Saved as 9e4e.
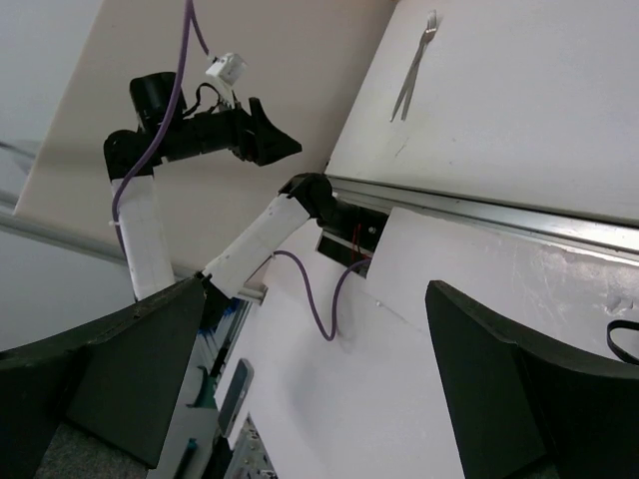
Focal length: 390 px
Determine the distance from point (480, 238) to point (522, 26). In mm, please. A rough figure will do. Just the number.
310
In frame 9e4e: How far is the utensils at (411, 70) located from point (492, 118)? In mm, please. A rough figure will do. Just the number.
289
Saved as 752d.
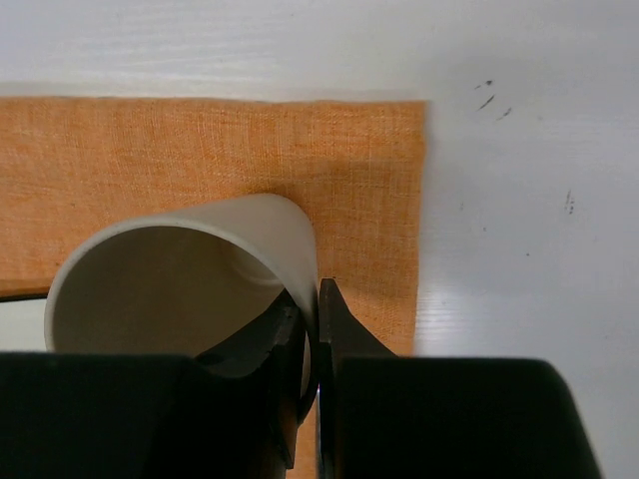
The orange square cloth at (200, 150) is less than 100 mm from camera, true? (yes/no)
No
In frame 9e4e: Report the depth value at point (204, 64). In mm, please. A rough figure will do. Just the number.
837
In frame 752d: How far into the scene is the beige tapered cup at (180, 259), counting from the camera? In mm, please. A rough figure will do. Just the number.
186
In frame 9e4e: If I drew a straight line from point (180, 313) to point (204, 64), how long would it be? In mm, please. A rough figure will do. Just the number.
842
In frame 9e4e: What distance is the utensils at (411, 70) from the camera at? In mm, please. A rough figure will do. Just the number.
765
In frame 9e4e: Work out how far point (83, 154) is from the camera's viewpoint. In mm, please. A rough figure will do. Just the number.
764
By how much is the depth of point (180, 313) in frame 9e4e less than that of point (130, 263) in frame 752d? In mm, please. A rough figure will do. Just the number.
21
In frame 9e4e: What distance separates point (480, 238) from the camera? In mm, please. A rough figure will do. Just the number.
489
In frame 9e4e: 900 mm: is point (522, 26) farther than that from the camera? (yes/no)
No
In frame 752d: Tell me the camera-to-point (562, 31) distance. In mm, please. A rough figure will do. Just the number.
228
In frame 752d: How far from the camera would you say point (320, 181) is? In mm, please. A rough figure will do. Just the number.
243
